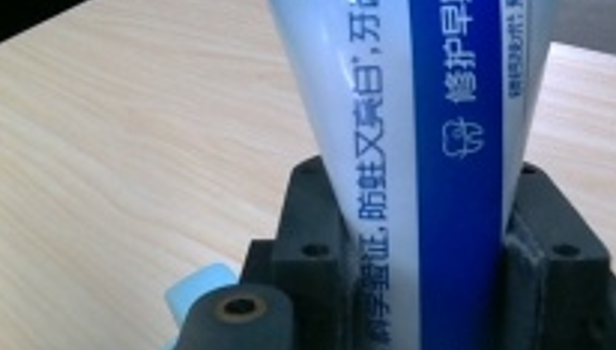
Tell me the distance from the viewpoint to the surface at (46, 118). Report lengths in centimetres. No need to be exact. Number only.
41

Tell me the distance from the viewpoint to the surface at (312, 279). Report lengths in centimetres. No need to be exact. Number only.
8

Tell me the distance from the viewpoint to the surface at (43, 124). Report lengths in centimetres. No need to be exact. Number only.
41

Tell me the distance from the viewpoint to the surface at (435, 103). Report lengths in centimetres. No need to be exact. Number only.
8

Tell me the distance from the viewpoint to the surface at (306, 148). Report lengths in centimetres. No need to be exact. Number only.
34

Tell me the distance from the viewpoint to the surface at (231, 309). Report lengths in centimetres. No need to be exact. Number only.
7

